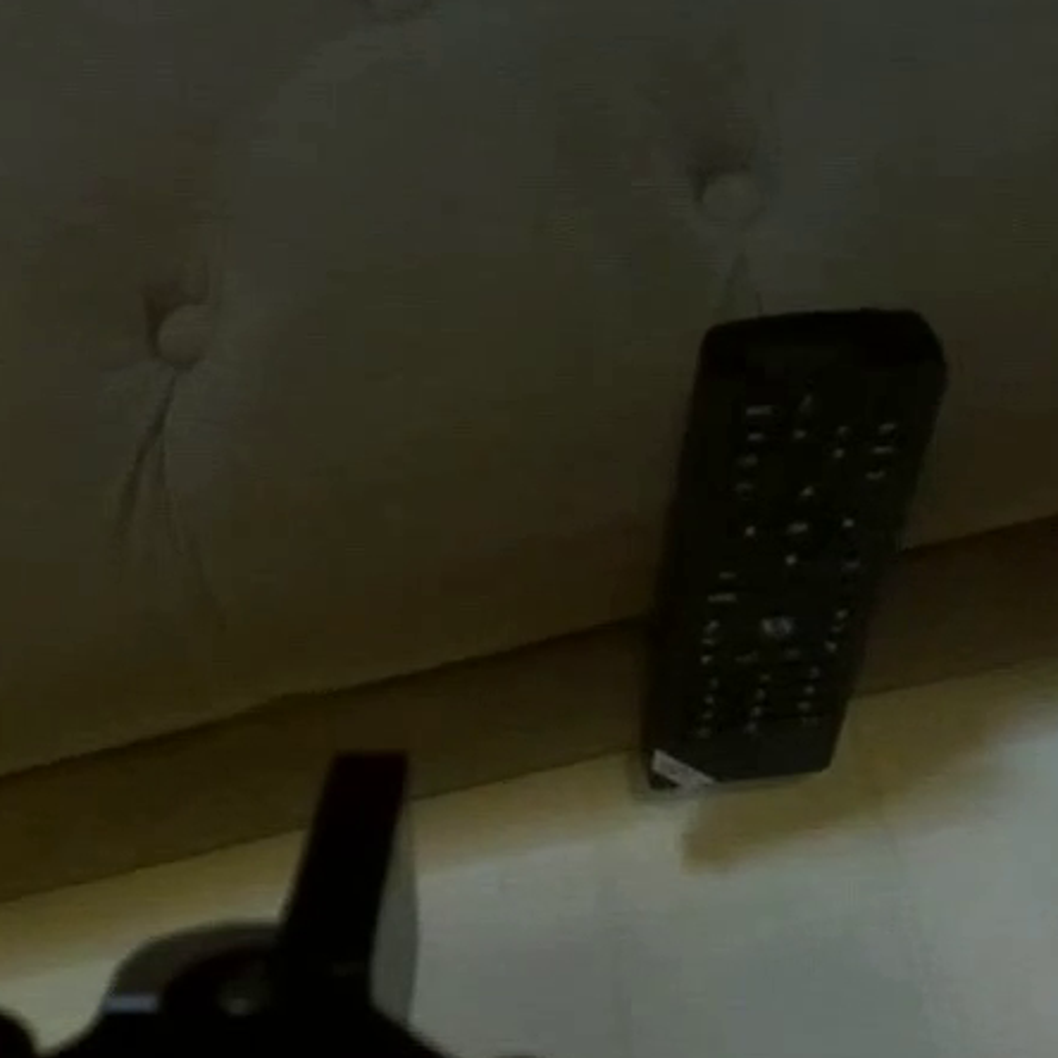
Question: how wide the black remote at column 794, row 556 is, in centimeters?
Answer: 5.5cm.

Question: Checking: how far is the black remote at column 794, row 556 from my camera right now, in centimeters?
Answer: 41.7cm.

